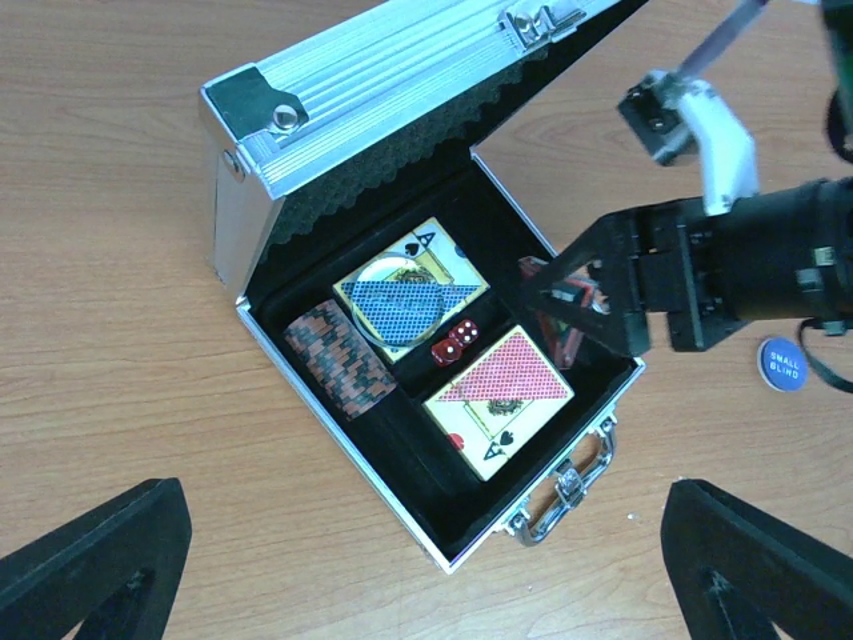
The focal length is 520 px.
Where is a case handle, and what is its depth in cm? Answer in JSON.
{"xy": [573, 486], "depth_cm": 35.9}
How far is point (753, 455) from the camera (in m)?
0.424
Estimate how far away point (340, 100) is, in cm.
12.8
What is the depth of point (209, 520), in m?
0.309
